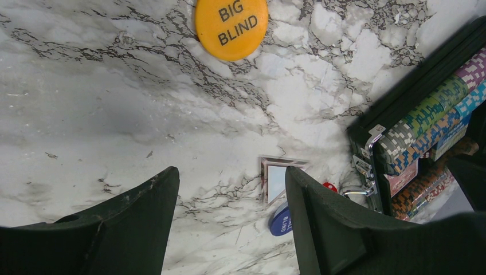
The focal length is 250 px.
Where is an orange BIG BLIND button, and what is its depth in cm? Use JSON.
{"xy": [231, 20], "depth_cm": 14.9}
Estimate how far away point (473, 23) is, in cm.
27.1
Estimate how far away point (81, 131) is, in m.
0.146
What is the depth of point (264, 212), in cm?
28.3
